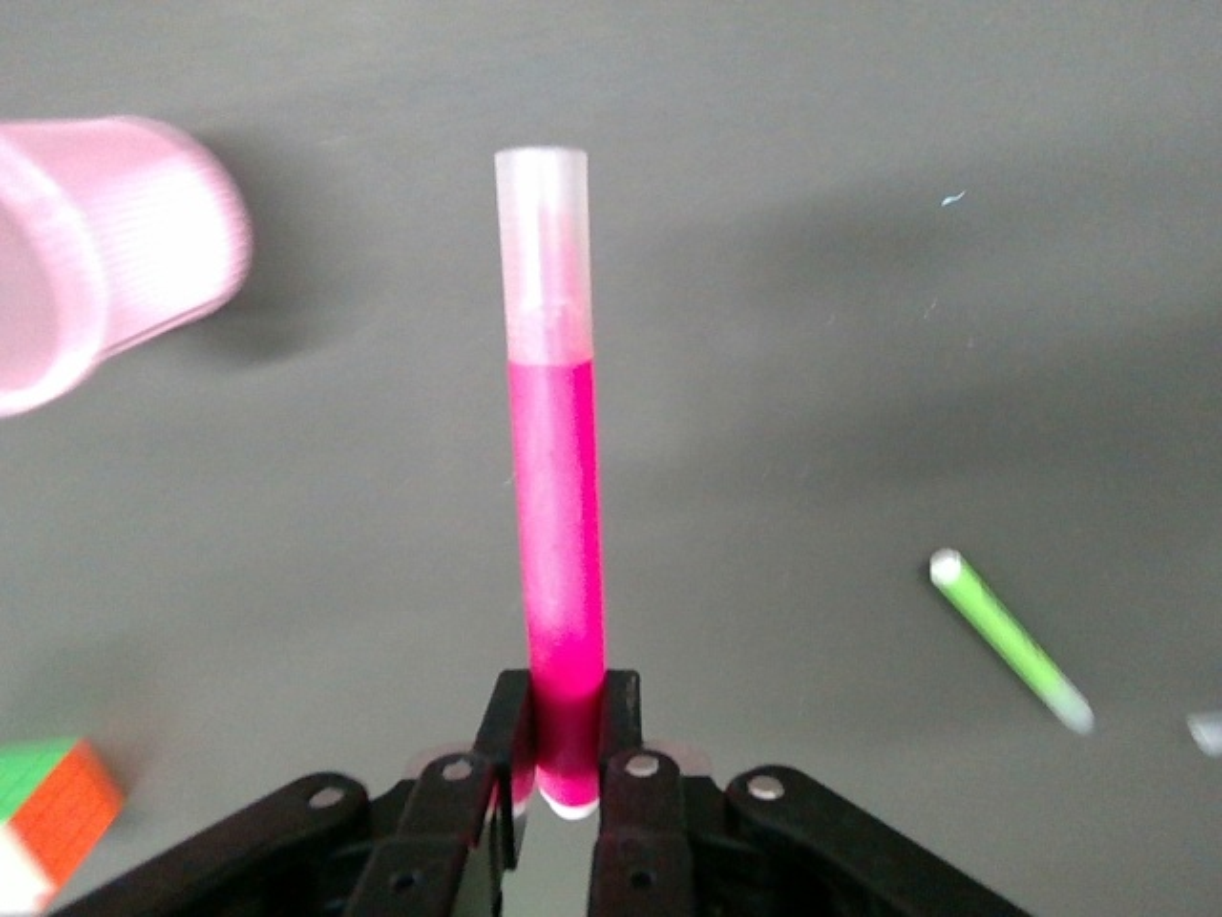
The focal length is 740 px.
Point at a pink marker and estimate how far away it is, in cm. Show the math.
Position in the image: (554, 516)
Edge pixels: (540, 147), (568, 815)
Size in pixels = sqrt((568 - 540)^2 + (815 - 147)^2) = 669 px
True size: about 12.5 cm
Distance from the camera = focal length * true size / size in pixels = 740 * 12.5 / 669 = 13.8 cm
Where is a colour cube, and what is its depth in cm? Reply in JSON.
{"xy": [48, 812], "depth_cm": 41.8}
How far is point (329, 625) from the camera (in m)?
0.396
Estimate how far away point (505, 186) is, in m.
0.119
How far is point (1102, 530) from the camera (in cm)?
35.1
